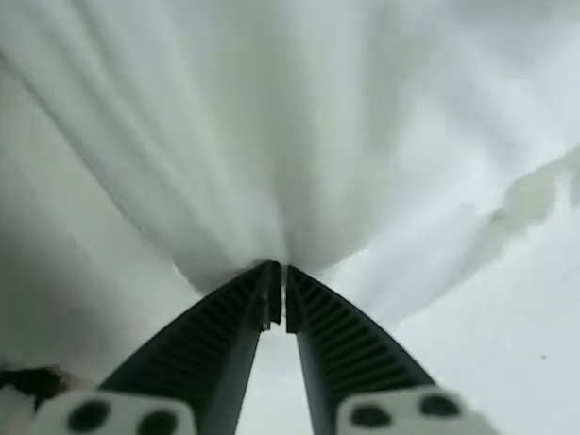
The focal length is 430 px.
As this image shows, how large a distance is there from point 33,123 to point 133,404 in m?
0.078

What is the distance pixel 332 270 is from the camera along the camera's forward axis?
133 mm

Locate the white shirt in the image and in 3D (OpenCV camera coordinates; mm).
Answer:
(276, 132), at (-4, -23, 116)

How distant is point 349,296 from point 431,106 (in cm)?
6.2

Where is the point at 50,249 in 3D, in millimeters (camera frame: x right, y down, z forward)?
(-69, 9, 123)

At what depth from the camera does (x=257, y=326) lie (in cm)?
11.6

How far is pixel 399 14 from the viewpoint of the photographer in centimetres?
10.4

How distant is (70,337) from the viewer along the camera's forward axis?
0.134 meters

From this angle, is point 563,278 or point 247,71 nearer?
point 247,71

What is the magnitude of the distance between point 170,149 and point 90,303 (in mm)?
55

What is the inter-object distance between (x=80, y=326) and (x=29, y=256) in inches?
1.04

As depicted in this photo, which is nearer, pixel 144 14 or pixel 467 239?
pixel 144 14

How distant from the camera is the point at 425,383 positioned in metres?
0.085

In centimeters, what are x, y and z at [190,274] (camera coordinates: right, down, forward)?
(-3.0, 1.7, 13.0)

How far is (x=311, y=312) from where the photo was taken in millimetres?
108

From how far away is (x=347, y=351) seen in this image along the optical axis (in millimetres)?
94

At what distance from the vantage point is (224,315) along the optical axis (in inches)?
4.16
